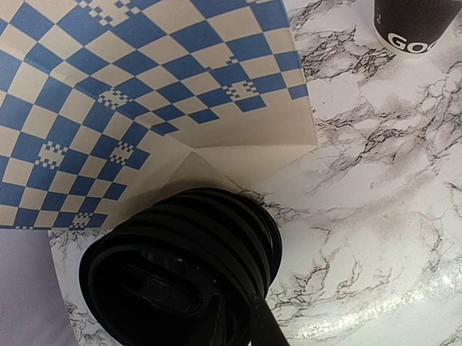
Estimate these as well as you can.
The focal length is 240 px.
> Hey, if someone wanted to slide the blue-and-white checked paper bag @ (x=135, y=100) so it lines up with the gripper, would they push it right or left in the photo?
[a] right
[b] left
a
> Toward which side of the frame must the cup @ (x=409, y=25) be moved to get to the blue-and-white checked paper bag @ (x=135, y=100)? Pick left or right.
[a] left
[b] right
a
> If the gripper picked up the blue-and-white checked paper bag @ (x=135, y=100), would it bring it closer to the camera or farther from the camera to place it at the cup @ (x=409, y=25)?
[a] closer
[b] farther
b
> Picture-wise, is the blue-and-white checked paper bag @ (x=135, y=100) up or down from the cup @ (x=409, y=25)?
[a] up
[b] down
b
